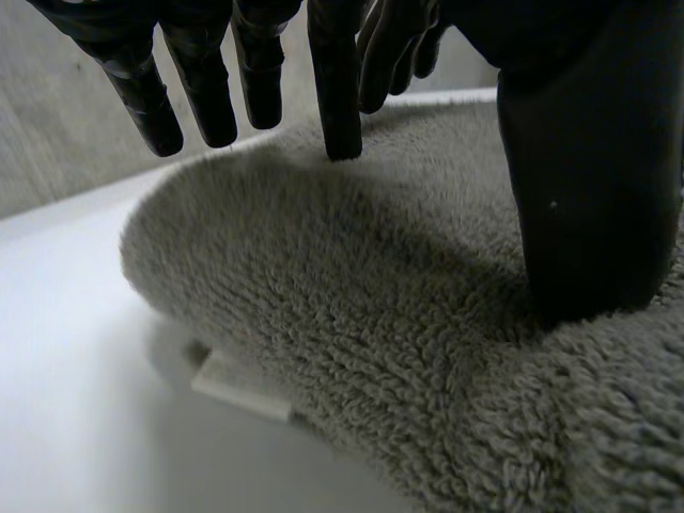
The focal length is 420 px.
Please estimate how far the surface at (138, 347) lies from the surface at (18, 127). Answer in a sentence.
It's about 18.0 in.
Which of the surface at (25, 279) and the surface at (50, 211) is the camera farther from? Answer in a sentence.
The surface at (50, 211) is farther.
How far away from the viewer does the surface at (64, 177) sit? Answer in a sentence.
The surface at (64, 177) sits about 22.0 in away.
Estimate depth: the surface at (307, 94). Tell me briefly.
31.1 in.
Estimate the distance from the camera to the surface at (138, 347). Answer in a sentence.
The camera is 9.1 in from the surface at (138, 347).
Find the distance between the surface at (43, 104) and the surface at (64, 177). Tell me briefly.
Best guess: 3.7 in.
distance the surface at (307, 94) and the surface at (50, 211)
Tell me briefly.
About 18.7 in apart.
What's the camera depth reading for the surface at (18, 127)? Answer in a sentence.
It's roughly 20.3 in from the lens.
